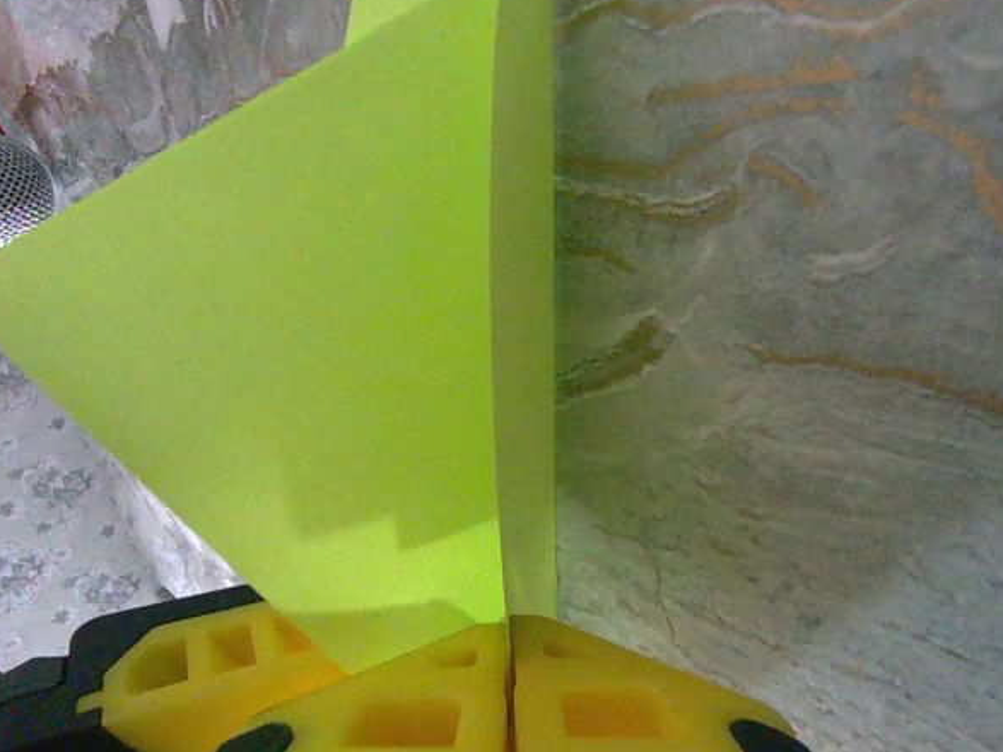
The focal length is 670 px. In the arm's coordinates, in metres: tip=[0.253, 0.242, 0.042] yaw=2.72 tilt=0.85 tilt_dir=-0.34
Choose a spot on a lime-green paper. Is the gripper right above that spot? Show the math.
Lime-green paper: pixel (272, 313)
Where the gripper would land: (637, 558)
Error right in the picture ≈ -0.032 m
Error up in the picture ≈ 0.045 m
Picture right, in the arm's axes = (cos(yaw), sin(yaw)) = (cos(2.72), sin(2.72)) = (-0.912, 0.409)
Picture up, in the arm's axes = (-sin(yaw), cos(yaw)) = (-0.409, -0.912)
Move = error right × picture right + error up × picture up = -0.032 × (-0.912, 0.409) + 0.045 × (-0.409, -0.912) = (0.011, -0.054) m
New position = tip + move = (0.253, 0.242) + (0.011, -0.054) = (0.264, 0.188) m
Distance to move = √(0.011² + (-0.054)²) = 0.055 m
Lined up (within 0.02 m)? 0.055 ≥ 0.02, so no
